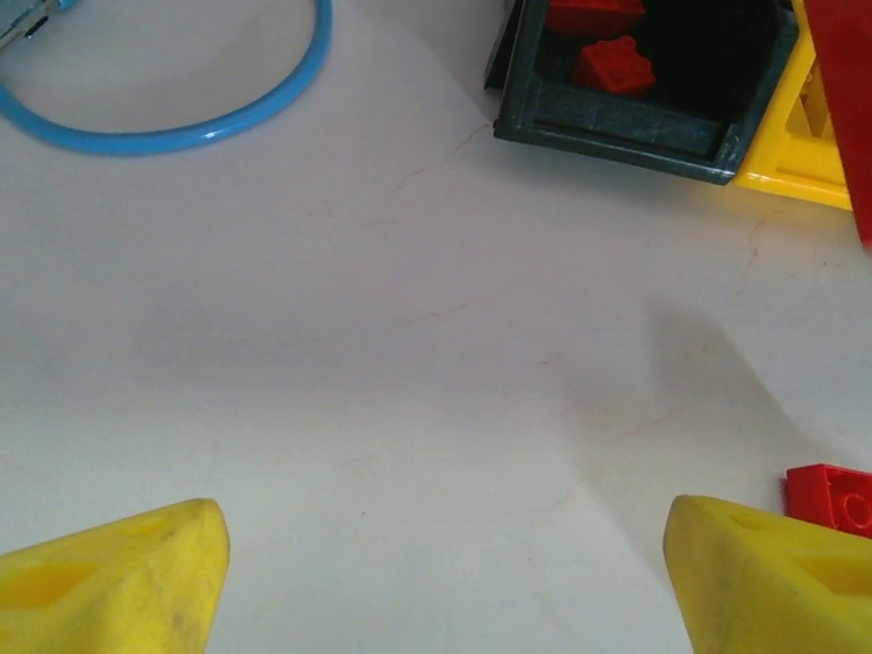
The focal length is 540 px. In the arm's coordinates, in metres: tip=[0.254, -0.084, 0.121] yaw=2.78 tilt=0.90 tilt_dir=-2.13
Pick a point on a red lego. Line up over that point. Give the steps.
Red lego: pixel (609, 67)
Spot straight below the gripper: (373, 547)
Error right in the image ≈ 0.111 m
Error up in the image ≈ 0.231 m
Image right, in the arm's axes = (cos(yaw), sin(yaw)) = (cos(2.78), sin(2.78)) = (-0.935, 0.354)
Image up, in the arm's axes = (-sin(yaw), cos(yaw)) = (-0.354, -0.935)
Move = error right × image right + error up × image up = 0.111 × (-0.935, 0.354) + 0.231 × (-0.354, -0.935) = (-0.186, -0.177) m
Goal = tip + move = (0.254, -0.084) + (-0.186, -0.177) = (0.068, -0.261) m
Length of the move = √((-0.186)² + (-0.177)²) = 0.257 m
Lined up to begin with (within 0.02 m)? 0.257 ≥ 0.02, so no
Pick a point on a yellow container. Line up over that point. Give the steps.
Yellow container: pixel (792, 160)
Spot straight below the gripper: (373, 547)
Error right in the image ≈ 0.188 m
Error up in the image ≈ 0.170 m
Image right, in the arm's axes = (cos(yaw), sin(yaw)) = (cos(2.78), sin(2.78)) = (-0.935, 0.354)
Image up, in the arm's axes = (-sin(yaw), cos(yaw)) = (-0.354, -0.935)
Move = error right × image right + error up × image up = 0.188 × (-0.935, 0.354) + 0.170 × (-0.354, -0.935) = (-0.236, -0.092) m
Goal = tip + move = (0.254, -0.084) + (-0.236, -0.092) = (0.018, -0.176) m
Length of the move = √((-0.236)² + (-0.092)²) = 0.253 m
Lined up to begin with (within 0.02 m)? 0.253 ≥ 0.02, so no
